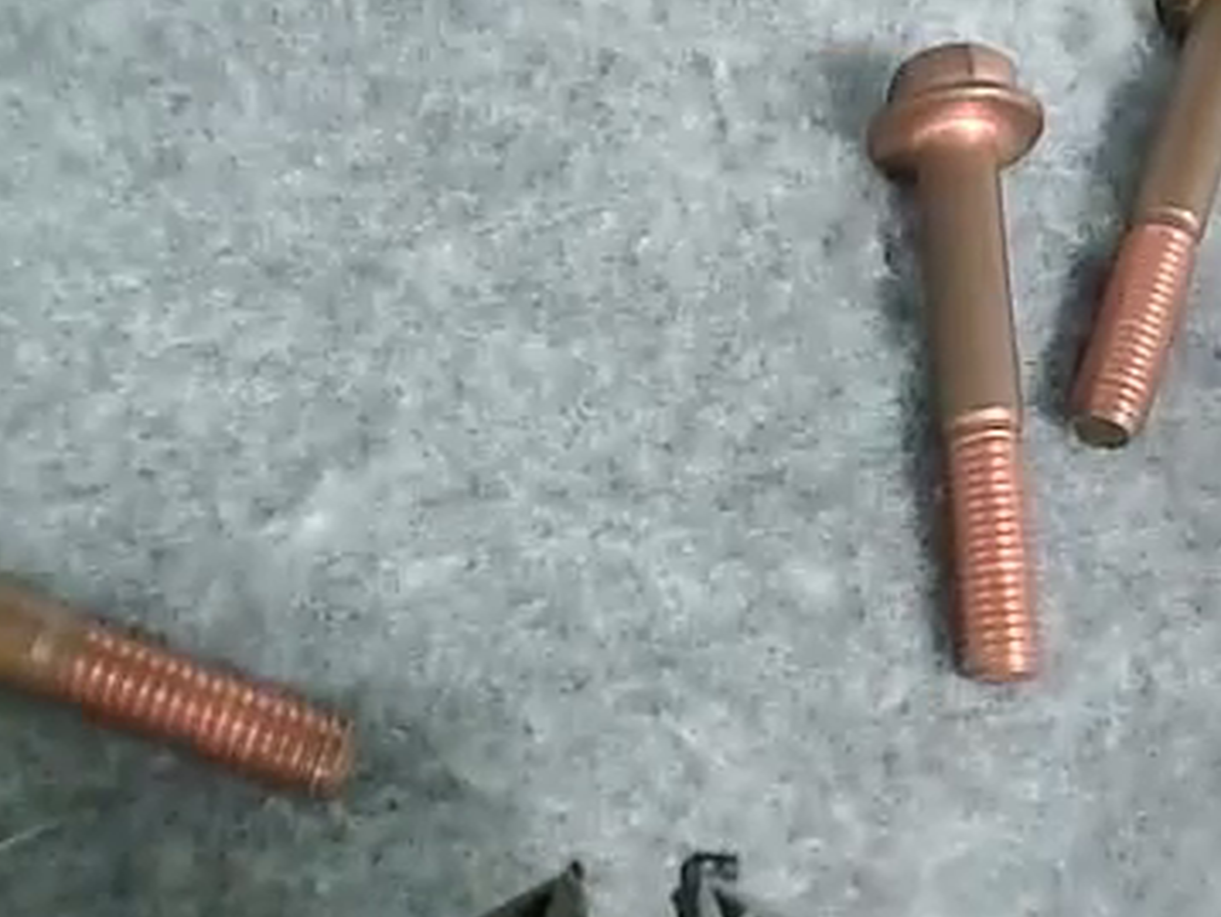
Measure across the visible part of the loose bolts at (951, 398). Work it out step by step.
True size ≈ 7.1 cm
Endpoints: (948, 635), (956, 45)
Apparent size = sqrt((956 - 948)^2 + (635 - 45)^2) = 590 px
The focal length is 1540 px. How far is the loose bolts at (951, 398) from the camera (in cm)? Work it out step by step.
Distance = focal length * true size / apparent size = 1540 * 7.1 / 590 = 18.5 cm
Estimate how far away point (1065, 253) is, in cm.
18.8
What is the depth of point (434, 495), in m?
0.162
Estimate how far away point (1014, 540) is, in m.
0.171
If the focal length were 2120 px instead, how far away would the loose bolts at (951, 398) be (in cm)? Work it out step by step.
Distance = focal length * true size / apparent size = 2120 * 7.1 / 590 = 25.5 cm
